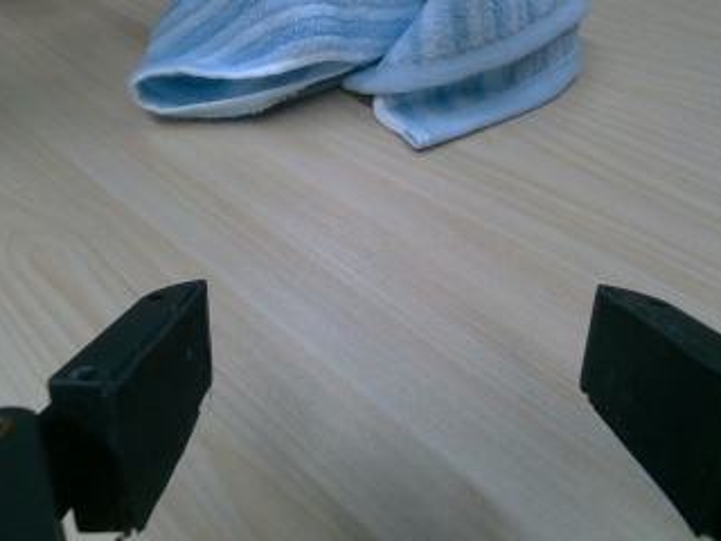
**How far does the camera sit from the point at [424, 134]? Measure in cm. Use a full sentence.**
The camera is separated from the point at [424, 134] by 21.4 cm.

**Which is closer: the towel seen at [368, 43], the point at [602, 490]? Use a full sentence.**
Looking at the towel seen at [368, 43] and the point at [602, 490], the camera sits closer to the point at [602, 490].

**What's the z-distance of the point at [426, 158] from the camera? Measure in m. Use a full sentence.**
The point at [426, 158] sits 0.213 m from the camera.

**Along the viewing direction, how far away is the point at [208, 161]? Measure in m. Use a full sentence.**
The range from the camera to the point at [208, 161] is 0.209 m.

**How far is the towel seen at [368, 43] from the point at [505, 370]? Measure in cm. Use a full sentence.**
The actual distance between the towel seen at [368, 43] and the point at [505, 370] is close to 15.1 cm.

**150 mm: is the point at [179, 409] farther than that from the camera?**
No.

